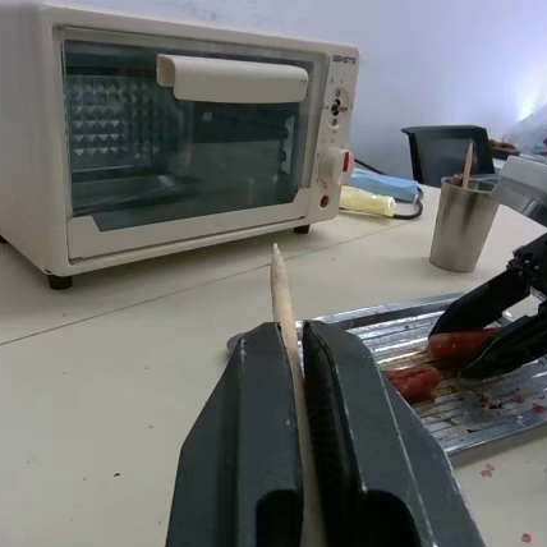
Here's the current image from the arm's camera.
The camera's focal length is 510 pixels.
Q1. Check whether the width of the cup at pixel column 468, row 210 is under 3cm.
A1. No

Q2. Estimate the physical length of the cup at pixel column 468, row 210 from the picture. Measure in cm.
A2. 9.9

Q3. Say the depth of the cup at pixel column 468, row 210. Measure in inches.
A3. 19.5

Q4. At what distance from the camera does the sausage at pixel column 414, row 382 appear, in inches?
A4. 11.4

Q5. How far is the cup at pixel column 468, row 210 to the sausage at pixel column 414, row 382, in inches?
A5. 10.8

